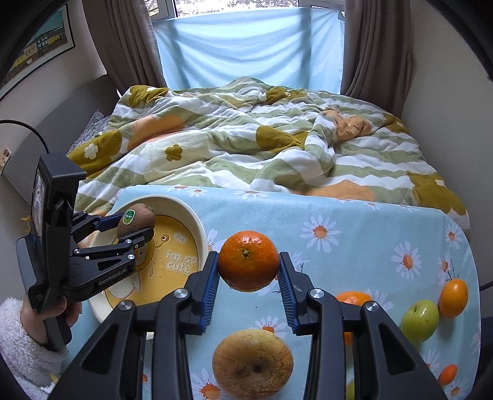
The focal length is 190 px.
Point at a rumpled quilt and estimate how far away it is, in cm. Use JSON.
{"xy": [246, 148], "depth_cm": 61.6}
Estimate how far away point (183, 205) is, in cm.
23.4
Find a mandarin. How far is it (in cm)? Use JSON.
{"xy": [248, 261], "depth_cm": 9.8}
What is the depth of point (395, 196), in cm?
40.4
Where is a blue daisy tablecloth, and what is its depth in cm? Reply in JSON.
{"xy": [354, 221], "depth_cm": 23.8}
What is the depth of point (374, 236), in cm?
22.0
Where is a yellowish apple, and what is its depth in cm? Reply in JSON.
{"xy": [252, 363], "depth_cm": 11.3}
